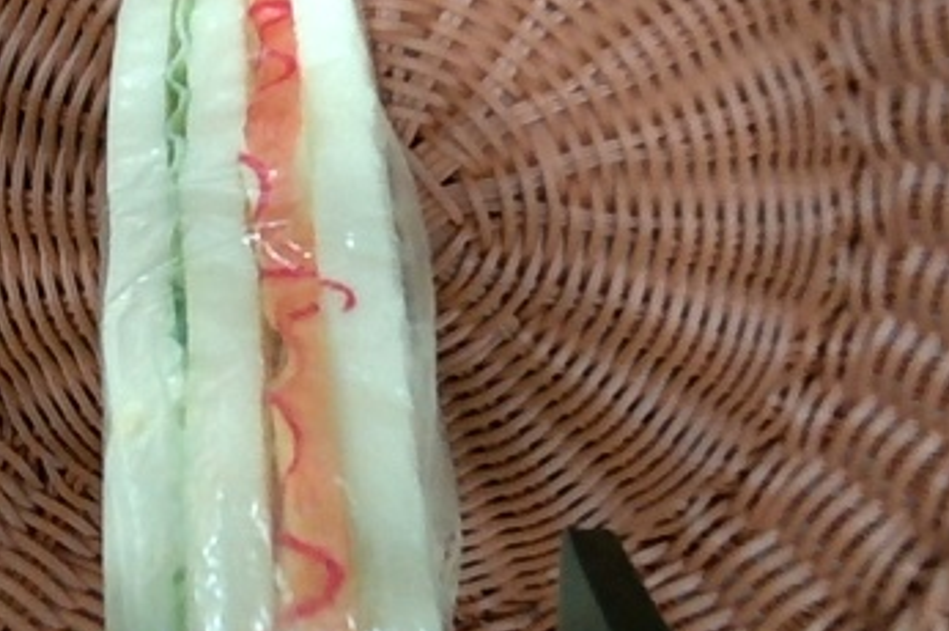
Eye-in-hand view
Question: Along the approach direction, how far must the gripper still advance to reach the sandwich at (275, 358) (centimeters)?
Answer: Estimated 0.7 centimeters.

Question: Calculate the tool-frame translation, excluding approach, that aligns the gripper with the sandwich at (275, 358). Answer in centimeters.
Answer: Go 0.3 centimeters right and 2.7 centimeters up.

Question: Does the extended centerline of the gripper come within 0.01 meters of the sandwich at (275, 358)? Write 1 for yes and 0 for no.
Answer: 0

